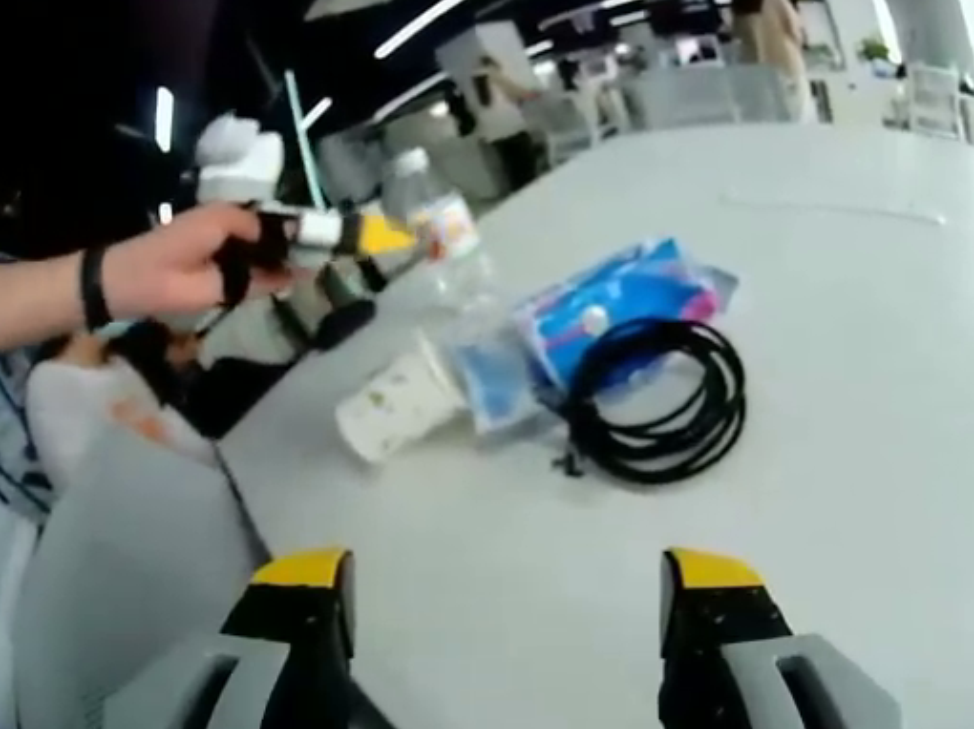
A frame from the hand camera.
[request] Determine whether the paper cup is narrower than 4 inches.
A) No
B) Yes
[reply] B) Yes
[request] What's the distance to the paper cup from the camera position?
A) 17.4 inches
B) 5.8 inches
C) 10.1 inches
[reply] C) 10.1 inches
